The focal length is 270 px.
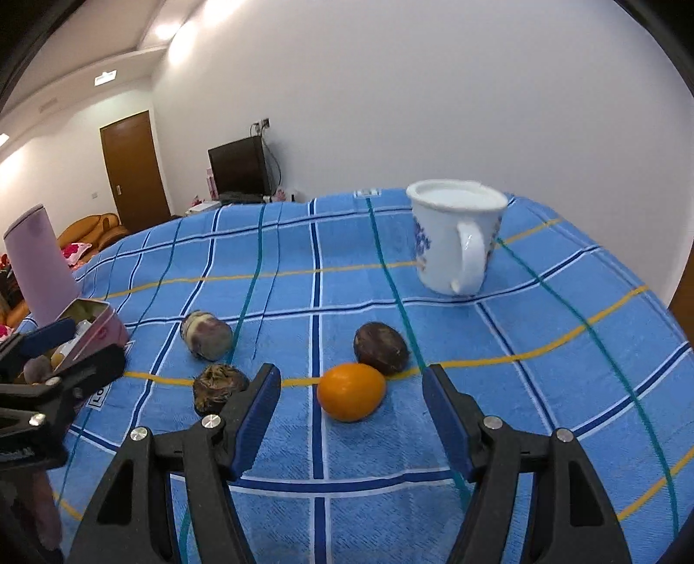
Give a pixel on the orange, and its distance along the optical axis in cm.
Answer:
[350,391], 14.4 cm

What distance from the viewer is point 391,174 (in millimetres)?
1200

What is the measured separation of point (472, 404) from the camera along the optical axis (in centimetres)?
8.1

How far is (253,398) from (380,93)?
1.35m

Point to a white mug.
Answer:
(456,236)

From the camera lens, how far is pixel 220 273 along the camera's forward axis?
12.41 inches

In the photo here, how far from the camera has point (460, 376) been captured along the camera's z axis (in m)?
0.17

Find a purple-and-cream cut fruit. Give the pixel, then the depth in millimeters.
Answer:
(207,335), 190 millimeters

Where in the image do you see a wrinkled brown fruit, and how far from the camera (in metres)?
(218, 387), 0.151 metres

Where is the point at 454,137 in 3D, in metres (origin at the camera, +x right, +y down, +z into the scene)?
(0.441, -0.684, 0.913)

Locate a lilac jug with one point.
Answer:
[39,264]

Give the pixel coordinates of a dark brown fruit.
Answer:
(382, 348)

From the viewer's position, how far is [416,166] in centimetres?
110.2

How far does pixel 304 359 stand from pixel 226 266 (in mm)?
203

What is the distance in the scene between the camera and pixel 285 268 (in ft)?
1.04

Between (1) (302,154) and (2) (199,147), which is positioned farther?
(2) (199,147)

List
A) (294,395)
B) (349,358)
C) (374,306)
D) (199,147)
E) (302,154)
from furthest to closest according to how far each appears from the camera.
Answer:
(199,147) → (302,154) → (374,306) → (349,358) → (294,395)

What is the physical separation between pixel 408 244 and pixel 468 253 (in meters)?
0.14

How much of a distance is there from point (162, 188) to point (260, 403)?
15.242ft

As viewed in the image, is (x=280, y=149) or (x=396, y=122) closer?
(x=396, y=122)

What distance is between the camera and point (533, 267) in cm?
23.9

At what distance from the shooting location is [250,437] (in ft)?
0.24

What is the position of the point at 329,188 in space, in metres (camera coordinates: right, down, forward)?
(-0.121, -0.653, 1.471)
